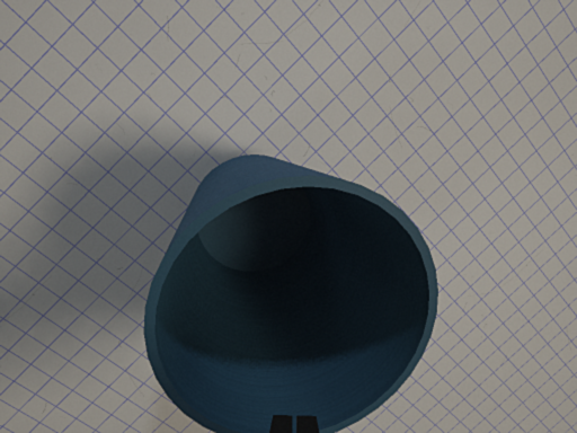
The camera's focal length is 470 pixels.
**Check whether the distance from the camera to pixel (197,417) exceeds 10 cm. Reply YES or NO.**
YES.

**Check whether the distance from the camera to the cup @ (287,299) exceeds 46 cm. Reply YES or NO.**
NO.

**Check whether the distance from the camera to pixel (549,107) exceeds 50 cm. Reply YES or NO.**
NO.

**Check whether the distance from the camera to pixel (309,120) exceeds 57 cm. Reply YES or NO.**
NO.

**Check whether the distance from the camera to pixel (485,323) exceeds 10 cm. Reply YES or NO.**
YES.

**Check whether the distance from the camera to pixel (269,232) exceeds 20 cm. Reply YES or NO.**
YES.

